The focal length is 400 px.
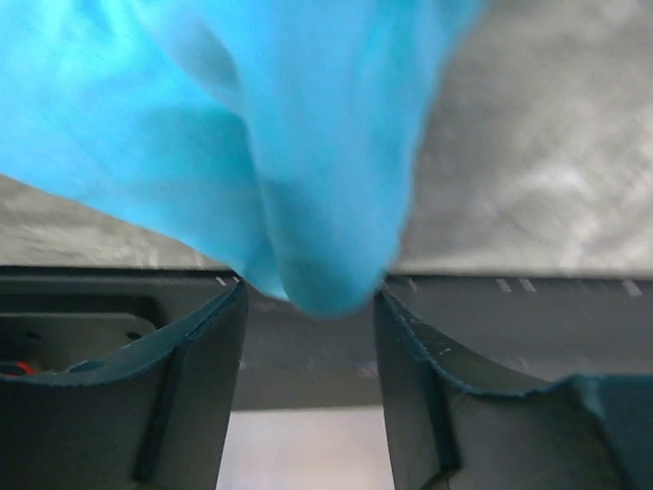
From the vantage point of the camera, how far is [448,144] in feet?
0.402

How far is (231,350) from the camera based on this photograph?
0.125 m

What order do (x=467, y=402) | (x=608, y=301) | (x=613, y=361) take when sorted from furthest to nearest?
(x=613, y=361) > (x=608, y=301) > (x=467, y=402)

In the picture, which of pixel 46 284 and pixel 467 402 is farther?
pixel 46 284

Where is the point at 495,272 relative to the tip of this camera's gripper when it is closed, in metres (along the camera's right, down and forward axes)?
(0.078, -0.007, 0.019)

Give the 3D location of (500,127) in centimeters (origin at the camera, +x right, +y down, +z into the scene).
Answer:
(5.3, -3.6, 11.9)

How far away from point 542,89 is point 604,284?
11.2 cm

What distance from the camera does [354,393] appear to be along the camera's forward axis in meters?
0.233

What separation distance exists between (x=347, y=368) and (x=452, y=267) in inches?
3.26

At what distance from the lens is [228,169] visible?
4.83 inches

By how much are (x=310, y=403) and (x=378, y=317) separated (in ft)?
0.417

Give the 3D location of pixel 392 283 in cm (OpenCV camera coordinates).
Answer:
(2.8, 1.5, 16.8)

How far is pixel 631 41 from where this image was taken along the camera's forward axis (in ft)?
0.339

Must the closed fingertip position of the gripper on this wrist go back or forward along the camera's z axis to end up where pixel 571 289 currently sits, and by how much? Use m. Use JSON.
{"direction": "forward", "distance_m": 0.030}

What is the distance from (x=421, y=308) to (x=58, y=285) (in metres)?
0.152

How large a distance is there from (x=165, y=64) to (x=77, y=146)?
3.8 cm

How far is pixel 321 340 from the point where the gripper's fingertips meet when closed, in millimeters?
51

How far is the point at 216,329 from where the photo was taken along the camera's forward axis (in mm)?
109

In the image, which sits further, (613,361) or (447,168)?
(613,361)

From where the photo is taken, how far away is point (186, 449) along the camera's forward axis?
87 millimetres

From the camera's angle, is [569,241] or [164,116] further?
[569,241]

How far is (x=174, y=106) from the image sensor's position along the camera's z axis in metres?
0.108

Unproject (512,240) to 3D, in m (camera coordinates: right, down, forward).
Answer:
(0.073, -0.003, 0.155)

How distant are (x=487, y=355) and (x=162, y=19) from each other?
206 millimetres

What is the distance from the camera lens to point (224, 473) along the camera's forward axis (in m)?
0.311

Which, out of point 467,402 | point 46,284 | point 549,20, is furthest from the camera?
point 46,284

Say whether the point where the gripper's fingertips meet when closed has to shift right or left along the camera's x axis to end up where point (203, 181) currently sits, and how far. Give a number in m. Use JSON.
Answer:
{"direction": "left", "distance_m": 0.032}
